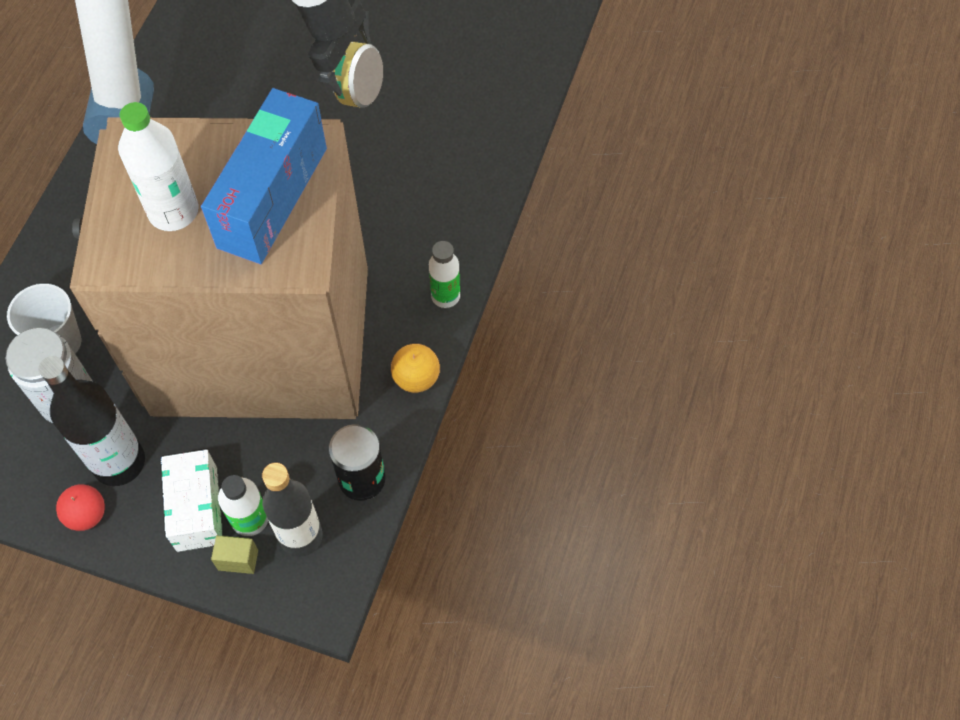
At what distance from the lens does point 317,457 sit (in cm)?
175.2

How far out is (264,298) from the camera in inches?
57.69

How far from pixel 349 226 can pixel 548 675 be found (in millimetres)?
1017

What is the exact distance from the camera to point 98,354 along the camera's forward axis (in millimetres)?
1827

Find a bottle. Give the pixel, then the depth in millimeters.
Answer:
(290,512), 1551 millimeters

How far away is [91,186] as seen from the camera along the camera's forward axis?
1535 millimetres

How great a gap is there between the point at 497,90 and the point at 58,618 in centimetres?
126.6

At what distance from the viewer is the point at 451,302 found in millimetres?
1848

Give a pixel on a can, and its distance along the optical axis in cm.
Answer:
[359,75], 166.5 cm

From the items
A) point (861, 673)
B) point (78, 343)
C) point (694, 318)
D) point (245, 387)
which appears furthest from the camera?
point (694, 318)

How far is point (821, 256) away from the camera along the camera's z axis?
8.718 ft

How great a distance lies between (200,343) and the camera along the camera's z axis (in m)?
1.573

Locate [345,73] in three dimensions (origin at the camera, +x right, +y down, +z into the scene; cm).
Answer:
(-17.9, -38.2, 165.2)

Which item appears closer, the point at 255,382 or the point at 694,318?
the point at 255,382

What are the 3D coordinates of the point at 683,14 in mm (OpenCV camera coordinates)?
(486, -826, 2960)

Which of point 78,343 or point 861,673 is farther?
point 861,673

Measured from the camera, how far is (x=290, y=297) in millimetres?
1462

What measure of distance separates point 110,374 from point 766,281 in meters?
1.423

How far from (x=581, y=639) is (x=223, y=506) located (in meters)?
0.909
